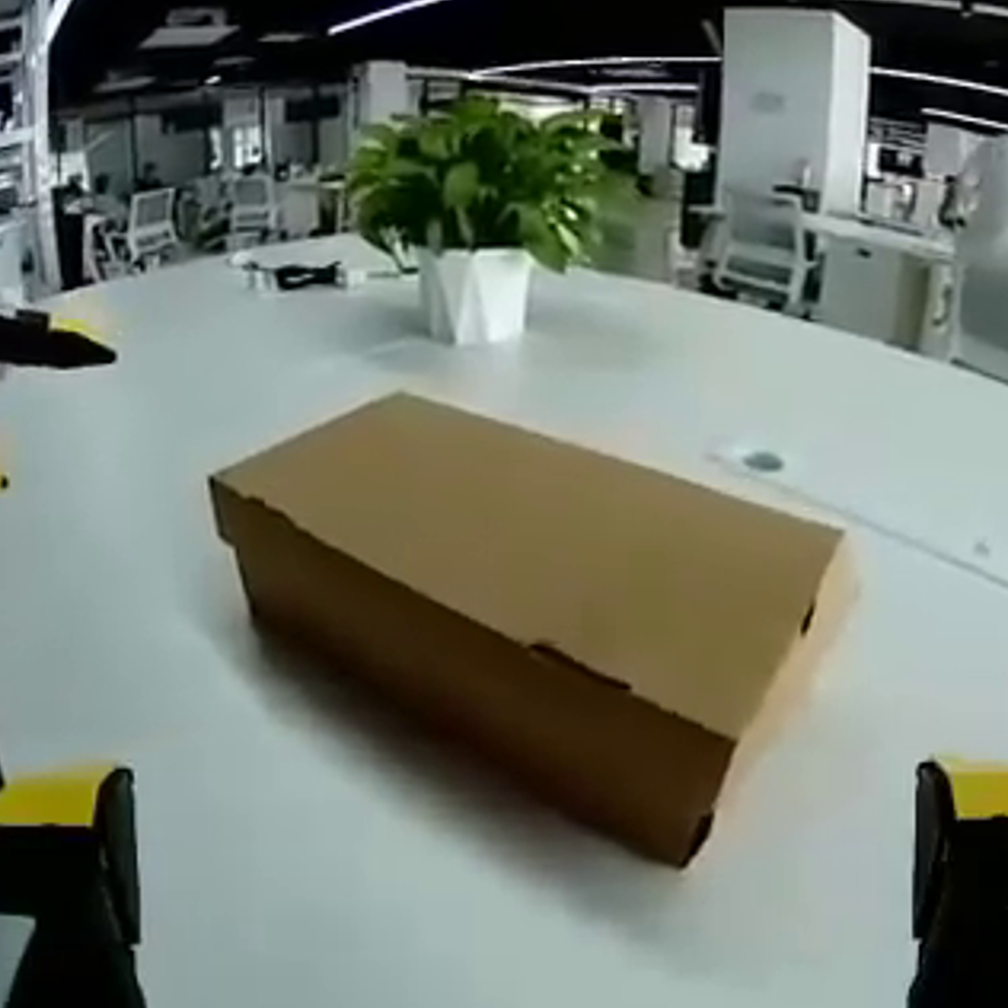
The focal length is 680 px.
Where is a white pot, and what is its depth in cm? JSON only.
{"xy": [473, 291], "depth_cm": 82.6}
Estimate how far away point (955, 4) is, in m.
3.189
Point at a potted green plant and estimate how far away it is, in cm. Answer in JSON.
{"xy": [467, 186], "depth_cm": 70.0}
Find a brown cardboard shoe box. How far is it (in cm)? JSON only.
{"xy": [601, 620], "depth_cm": 24.9}
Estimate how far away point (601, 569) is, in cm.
27.9
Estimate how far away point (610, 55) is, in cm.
559.9
